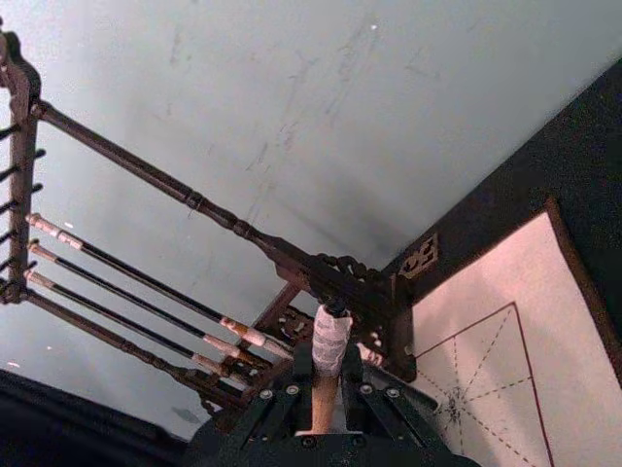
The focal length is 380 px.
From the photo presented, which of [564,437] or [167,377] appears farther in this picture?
[167,377]

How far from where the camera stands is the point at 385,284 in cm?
34.2

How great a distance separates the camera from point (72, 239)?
0.32 meters

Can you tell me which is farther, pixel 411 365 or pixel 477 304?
pixel 411 365

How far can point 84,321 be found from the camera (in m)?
0.42

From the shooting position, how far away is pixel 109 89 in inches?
14.36

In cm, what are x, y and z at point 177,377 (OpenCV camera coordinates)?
(-15.3, 16.8, 44.5)

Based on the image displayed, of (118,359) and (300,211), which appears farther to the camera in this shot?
(118,359)

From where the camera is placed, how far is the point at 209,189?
42.0 centimetres

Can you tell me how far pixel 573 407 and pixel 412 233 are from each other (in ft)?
0.80

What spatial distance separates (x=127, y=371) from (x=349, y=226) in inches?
24.57

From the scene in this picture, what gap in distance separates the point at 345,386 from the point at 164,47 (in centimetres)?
31.4

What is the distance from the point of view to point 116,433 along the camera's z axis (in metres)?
0.91

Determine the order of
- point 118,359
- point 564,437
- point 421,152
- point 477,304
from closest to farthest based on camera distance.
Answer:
point 564,437 < point 477,304 < point 421,152 < point 118,359

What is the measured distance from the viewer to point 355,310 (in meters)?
0.30

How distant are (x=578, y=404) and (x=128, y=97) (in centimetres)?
40.9

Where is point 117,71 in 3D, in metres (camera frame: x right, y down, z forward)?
(-0.177, -0.150, 0.350)

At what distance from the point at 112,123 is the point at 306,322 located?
0.28 m

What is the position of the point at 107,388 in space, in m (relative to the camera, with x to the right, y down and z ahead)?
(-0.458, 0.352, 0.862)

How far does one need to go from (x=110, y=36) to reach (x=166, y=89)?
2.38 inches

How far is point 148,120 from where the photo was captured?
37.8cm

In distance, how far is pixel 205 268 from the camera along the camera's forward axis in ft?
1.68

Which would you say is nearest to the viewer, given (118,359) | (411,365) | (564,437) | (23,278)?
(564,437)
